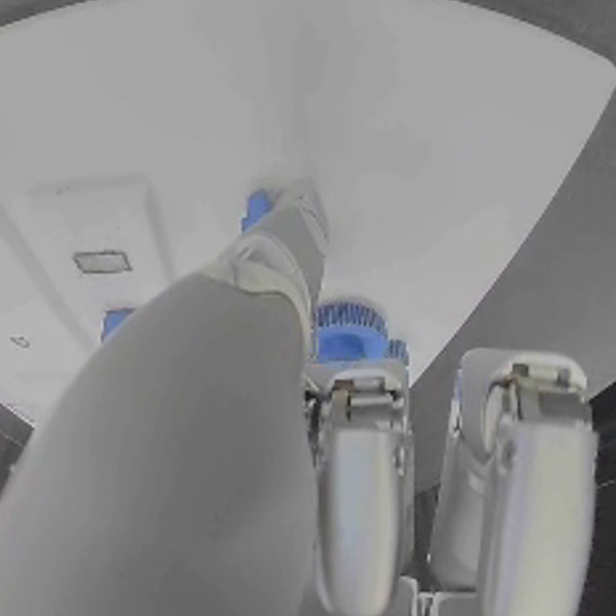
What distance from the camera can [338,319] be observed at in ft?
0.583

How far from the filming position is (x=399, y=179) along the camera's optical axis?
0.128 metres

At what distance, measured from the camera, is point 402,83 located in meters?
0.103

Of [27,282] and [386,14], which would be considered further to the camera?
[27,282]

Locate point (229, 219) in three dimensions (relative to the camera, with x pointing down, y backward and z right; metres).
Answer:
(-0.027, -0.133, -0.029)

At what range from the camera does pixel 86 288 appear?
141 millimetres

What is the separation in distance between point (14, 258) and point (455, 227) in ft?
0.626

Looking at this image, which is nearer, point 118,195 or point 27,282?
point 118,195

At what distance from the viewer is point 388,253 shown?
0.156 meters

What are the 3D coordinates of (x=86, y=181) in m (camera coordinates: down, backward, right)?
(-0.038, -0.110, -0.078)

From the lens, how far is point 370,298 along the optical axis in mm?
178

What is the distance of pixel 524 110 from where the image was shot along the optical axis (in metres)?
0.110

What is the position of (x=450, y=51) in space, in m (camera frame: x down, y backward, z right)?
(-0.061, -0.096, 0.045)

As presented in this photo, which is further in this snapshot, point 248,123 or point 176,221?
point 176,221

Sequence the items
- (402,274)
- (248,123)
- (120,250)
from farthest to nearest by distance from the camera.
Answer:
(402,274)
(120,250)
(248,123)

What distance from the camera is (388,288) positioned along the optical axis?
17.4cm

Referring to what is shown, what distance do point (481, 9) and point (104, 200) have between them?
0.437 ft

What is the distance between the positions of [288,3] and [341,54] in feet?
0.063

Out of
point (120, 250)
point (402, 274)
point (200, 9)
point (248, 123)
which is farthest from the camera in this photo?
point (402, 274)

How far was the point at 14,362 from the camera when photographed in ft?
0.628

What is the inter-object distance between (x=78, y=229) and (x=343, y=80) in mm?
105

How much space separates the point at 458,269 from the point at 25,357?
260 mm
